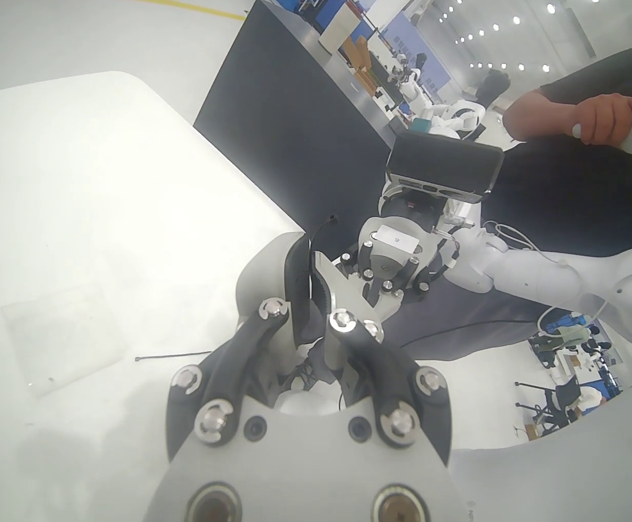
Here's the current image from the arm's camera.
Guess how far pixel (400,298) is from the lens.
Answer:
211 millimetres.
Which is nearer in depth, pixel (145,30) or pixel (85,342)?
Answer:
Pixel (85,342).
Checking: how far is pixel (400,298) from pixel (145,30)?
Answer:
2592 millimetres.
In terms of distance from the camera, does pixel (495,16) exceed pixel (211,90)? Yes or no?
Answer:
Yes.
